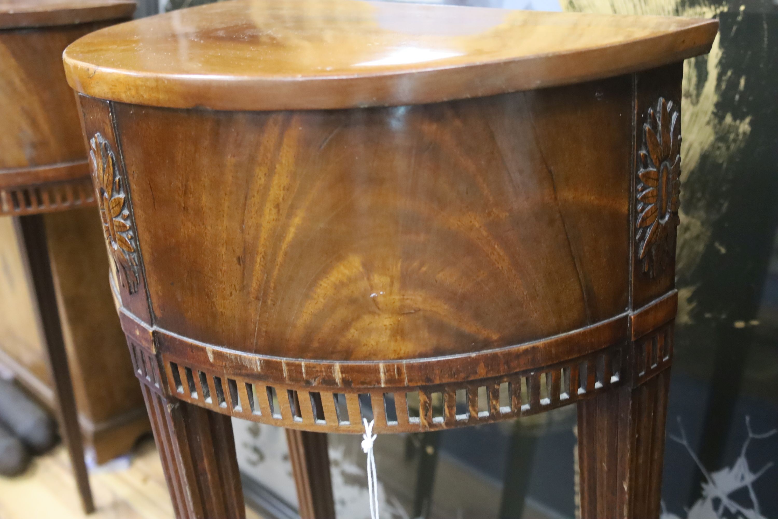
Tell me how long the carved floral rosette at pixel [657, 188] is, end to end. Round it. 0.11 meters.
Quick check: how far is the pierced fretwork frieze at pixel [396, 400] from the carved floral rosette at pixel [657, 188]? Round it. 0.21 meters.
